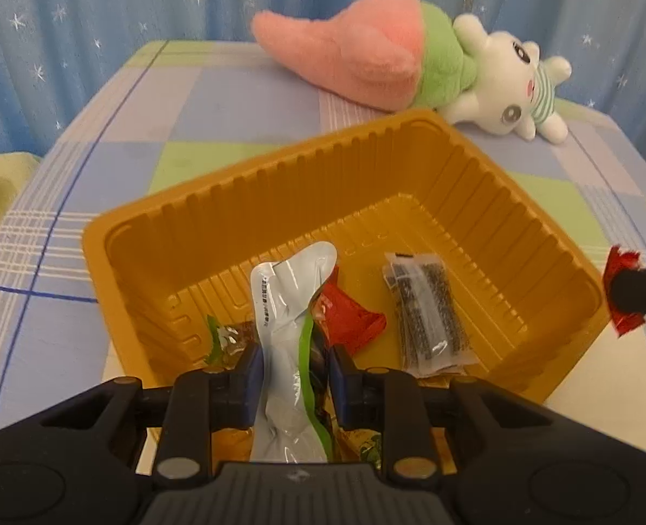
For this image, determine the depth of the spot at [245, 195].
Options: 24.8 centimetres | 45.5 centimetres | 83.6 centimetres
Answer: 24.8 centimetres
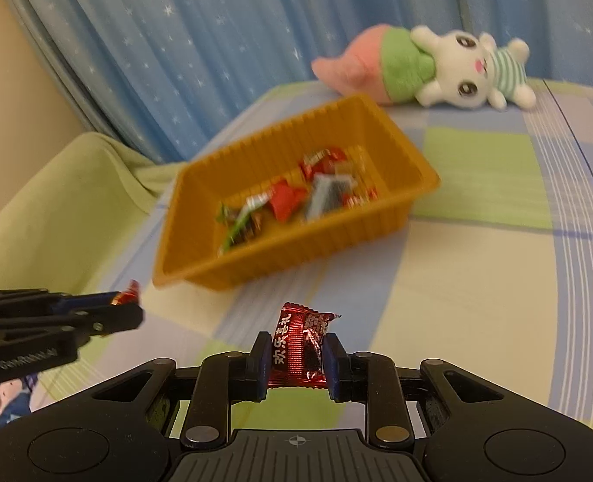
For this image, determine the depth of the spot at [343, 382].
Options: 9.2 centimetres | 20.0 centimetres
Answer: 9.2 centimetres
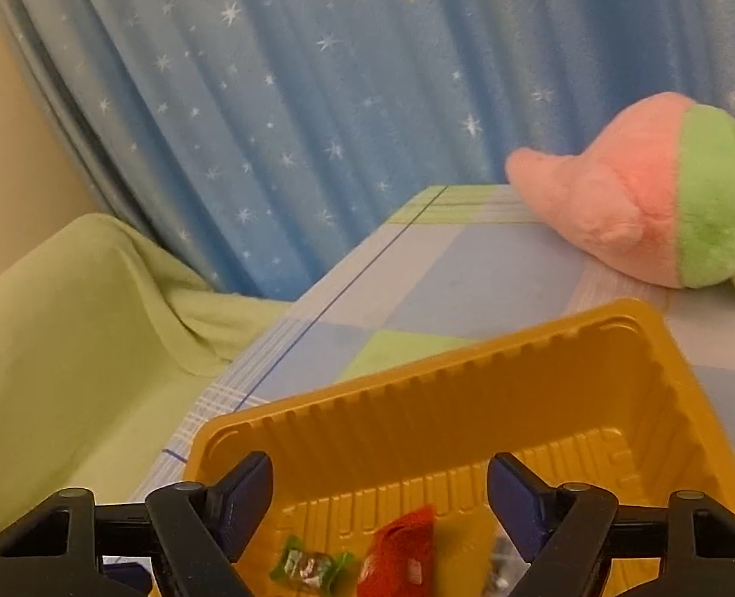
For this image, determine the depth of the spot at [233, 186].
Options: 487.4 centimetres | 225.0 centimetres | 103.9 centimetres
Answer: 103.9 centimetres
